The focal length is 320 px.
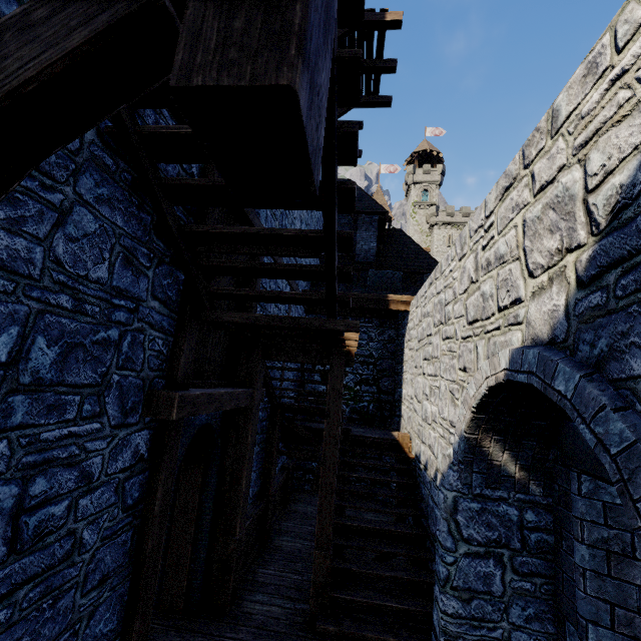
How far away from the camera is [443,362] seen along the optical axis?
5516mm

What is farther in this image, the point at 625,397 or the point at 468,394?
the point at 468,394

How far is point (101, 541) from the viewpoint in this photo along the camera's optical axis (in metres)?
2.62

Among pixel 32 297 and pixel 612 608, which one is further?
pixel 612 608

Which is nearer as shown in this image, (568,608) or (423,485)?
(568,608)

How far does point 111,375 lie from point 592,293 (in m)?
3.57

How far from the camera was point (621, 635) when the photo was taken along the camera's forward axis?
3041 millimetres

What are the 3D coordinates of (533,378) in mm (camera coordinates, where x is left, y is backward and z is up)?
(-1686, -2539, -456)

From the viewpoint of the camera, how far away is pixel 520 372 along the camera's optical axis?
274 cm

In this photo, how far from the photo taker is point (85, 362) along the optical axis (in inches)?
92.3

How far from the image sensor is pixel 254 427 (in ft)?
17.6

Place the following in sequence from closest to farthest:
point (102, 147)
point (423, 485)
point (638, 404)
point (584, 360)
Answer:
point (638, 404)
point (584, 360)
point (102, 147)
point (423, 485)

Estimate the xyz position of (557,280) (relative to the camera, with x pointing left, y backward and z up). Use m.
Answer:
(-1.83, -2.48, 0.31)

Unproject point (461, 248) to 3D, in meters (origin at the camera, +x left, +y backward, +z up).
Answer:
(-2.18, -4.96, 1.11)

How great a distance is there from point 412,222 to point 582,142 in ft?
200

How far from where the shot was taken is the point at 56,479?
2.18 meters

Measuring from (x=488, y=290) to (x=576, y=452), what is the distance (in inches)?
77.0

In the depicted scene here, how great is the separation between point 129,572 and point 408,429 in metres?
6.76

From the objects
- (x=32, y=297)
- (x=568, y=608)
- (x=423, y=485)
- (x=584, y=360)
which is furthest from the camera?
(x=423, y=485)

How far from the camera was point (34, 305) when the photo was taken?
1.95 meters

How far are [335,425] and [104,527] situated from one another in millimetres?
3138

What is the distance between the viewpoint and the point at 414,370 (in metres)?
8.12

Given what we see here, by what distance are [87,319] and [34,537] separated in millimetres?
1425
